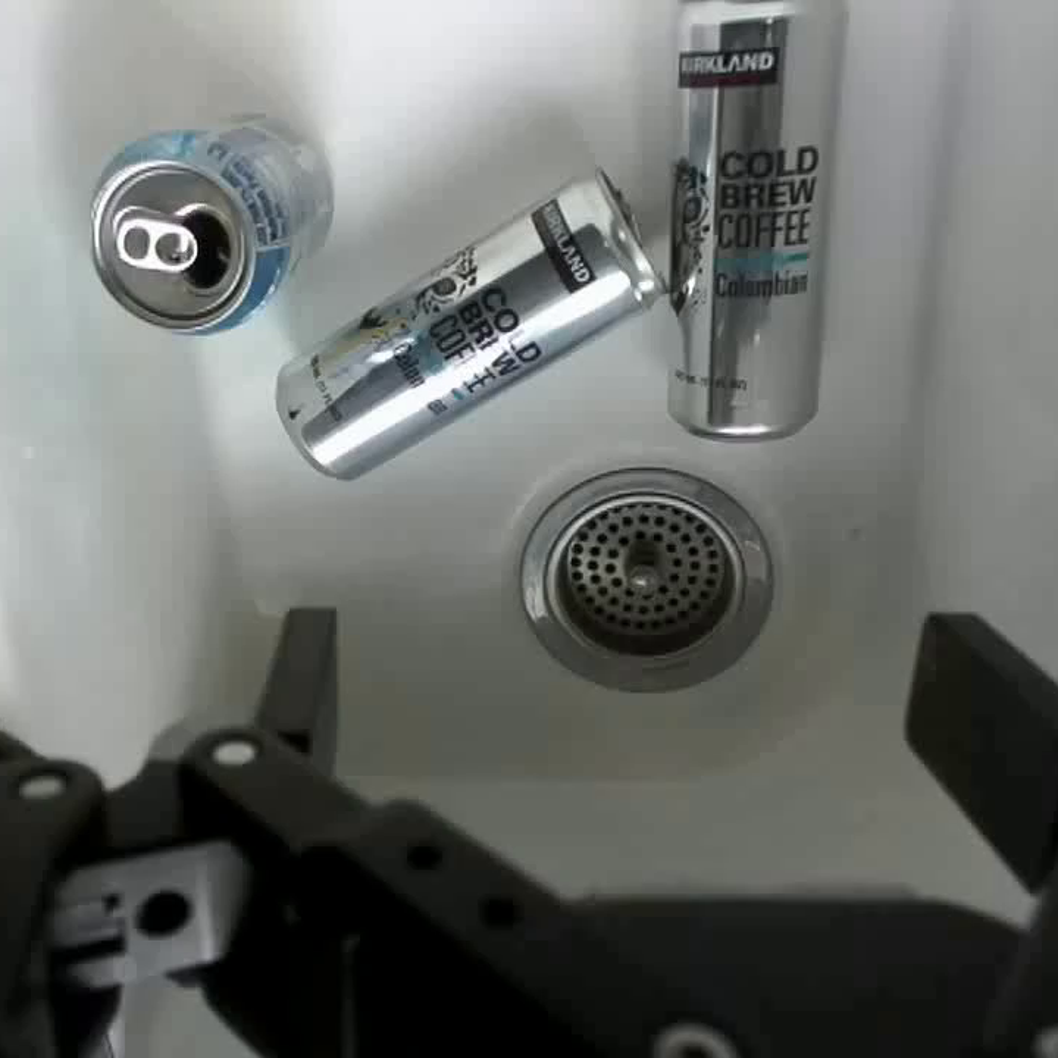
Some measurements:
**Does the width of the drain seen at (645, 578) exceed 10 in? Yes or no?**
no

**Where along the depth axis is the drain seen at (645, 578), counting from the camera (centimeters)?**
51 cm

